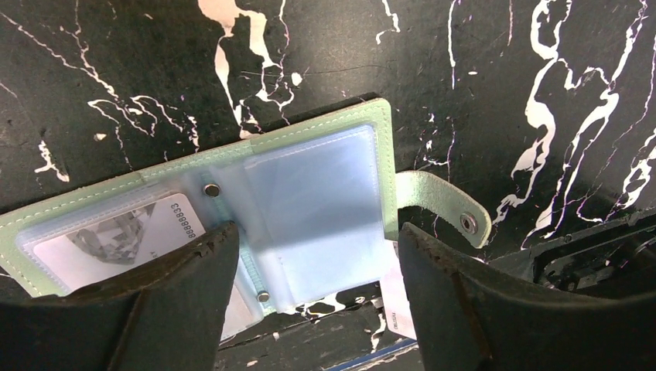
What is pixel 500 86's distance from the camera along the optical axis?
0.508 ft

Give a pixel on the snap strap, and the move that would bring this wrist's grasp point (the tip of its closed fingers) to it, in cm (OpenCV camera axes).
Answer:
[444, 202], offset (6.3, -1.1, 1.7)

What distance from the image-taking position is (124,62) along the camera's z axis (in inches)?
4.17

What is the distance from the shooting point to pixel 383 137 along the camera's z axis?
0.147 metres

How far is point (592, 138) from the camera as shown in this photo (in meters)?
0.194

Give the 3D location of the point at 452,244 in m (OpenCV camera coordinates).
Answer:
(0.081, 0.035, 0.207)

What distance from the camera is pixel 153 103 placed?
0.115 metres

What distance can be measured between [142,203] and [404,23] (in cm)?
12.2

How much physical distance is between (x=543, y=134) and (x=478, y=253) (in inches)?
3.33

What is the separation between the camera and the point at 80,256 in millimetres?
134

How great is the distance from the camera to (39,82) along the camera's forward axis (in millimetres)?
102

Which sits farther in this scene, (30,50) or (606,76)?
(606,76)

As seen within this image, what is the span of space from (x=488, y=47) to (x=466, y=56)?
0.011m

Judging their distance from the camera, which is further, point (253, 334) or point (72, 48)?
point (253, 334)

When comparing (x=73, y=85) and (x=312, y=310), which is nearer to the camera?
(x=73, y=85)

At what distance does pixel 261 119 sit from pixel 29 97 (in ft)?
0.240

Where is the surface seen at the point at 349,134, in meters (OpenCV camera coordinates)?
(0.011, -0.023, 0.141)

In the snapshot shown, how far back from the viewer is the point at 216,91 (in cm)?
11.9
